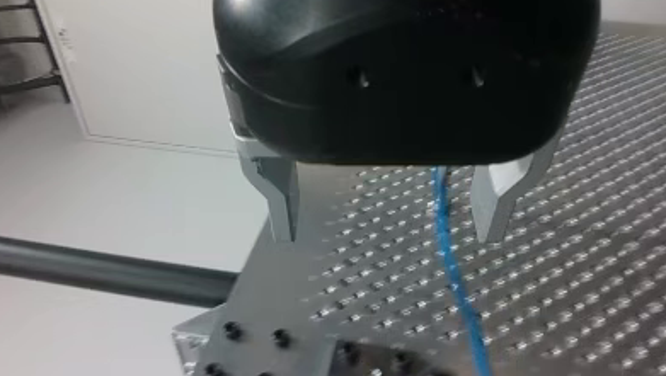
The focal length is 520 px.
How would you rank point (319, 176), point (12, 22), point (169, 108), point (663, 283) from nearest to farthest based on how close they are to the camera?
point (663, 283), point (319, 176), point (169, 108), point (12, 22)

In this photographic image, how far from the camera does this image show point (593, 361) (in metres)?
0.305

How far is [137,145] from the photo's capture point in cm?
172.3

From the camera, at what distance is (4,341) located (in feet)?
3.761

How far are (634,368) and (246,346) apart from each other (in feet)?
0.762

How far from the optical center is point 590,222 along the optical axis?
0.407m

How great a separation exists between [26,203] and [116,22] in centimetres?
56.7

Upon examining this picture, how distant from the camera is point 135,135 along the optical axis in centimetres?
170.4

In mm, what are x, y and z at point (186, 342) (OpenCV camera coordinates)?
(-97, 103, 344)

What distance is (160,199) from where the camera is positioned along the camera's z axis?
1.504m

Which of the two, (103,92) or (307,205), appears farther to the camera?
(103,92)

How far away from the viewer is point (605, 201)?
16.78 inches

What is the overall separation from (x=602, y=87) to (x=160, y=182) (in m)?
1.278

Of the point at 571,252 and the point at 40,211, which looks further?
the point at 40,211

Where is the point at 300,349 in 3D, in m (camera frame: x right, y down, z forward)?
(-0.019, 0.097, 0.309)

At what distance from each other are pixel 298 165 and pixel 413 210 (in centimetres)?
11.2

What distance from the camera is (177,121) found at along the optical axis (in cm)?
163.6
